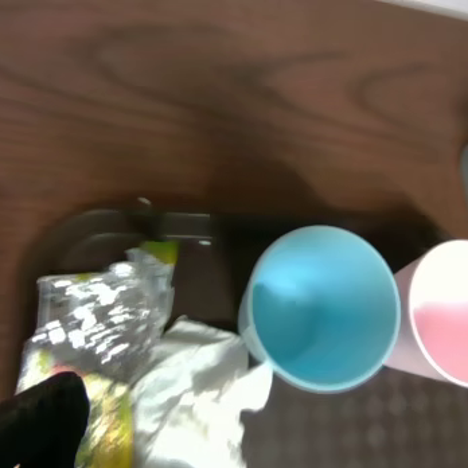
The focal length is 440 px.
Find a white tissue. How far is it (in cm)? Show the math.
Position in the image: (198, 387)
Edges: (133, 392), (240, 423)
Span in pixels = √((240 - 133)² + (423 - 392)²) = 111 px
Actual span ≈ 6.0 cm
Depth = focal length × actual span / span in pixels = 440 × 6.0 / 111 = 23.8 cm
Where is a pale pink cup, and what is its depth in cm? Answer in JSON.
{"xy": [464, 336], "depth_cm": 25.9}
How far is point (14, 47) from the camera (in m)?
0.279
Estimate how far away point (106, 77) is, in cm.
29.3
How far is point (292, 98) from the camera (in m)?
0.334
